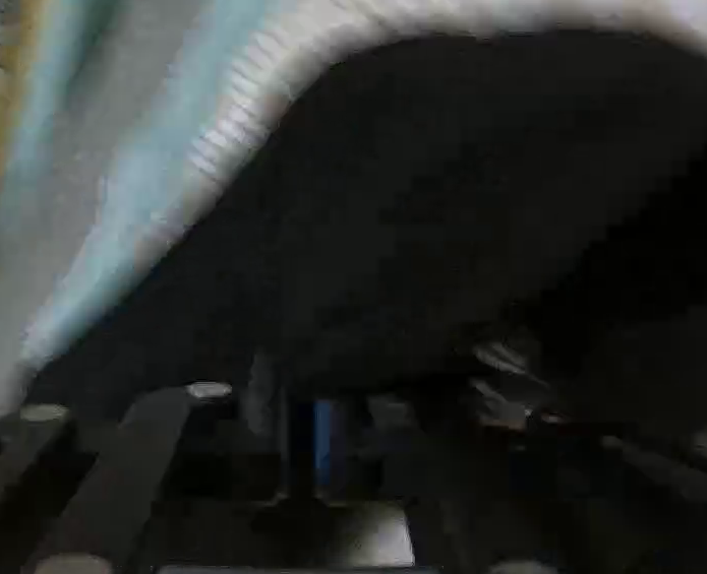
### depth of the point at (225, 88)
36.1 cm

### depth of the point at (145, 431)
8.9 cm

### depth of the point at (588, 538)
6.8 cm

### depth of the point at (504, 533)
6.7 cm

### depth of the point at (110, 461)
7.9 cm

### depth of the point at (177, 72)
41.4 cm

